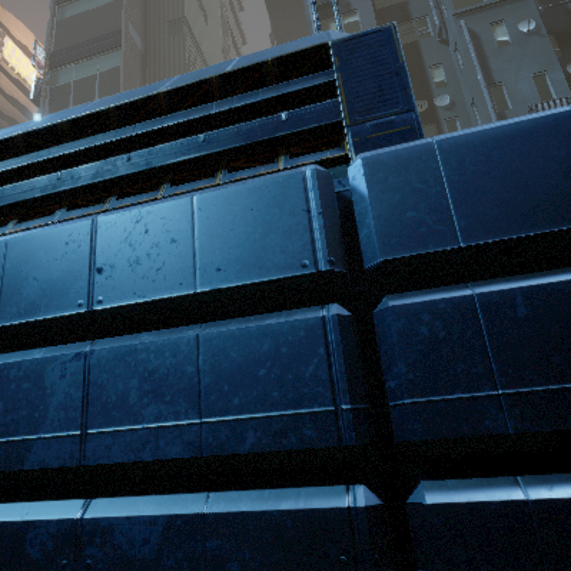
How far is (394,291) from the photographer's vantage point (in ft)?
8.99

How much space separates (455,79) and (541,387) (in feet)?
72.3

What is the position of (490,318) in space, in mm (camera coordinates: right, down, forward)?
(997, 163, 2382)

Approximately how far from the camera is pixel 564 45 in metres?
20.5

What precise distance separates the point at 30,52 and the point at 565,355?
72.3 m

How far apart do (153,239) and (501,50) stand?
68.8 feet

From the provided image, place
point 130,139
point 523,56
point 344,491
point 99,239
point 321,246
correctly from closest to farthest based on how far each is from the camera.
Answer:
1. point 344,491
2. point 321,246
3. point 99,239
4. point 130,139
5. point 523,56

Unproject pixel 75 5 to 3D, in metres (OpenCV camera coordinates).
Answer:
(-15.00, -19.89, 31.12)

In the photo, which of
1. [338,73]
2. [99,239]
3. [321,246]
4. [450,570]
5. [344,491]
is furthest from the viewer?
[338,73]

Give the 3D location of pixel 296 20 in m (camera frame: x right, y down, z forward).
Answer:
(0.72, -20.80, 36.26)

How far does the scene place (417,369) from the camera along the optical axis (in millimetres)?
2369

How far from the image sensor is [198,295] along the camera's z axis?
2767 millimetres

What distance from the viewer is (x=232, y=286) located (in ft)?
8.95

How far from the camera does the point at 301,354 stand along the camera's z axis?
251 cm

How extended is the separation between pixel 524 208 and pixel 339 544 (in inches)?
75.8

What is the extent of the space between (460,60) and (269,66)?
20164mm

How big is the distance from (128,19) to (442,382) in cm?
3441

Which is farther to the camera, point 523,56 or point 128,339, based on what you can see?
point 523,56

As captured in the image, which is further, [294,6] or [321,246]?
[294,6]

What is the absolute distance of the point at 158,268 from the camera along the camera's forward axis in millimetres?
2868

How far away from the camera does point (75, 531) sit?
243 centimetres

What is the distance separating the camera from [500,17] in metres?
19.9

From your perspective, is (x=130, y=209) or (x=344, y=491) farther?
(x=130, y=209)
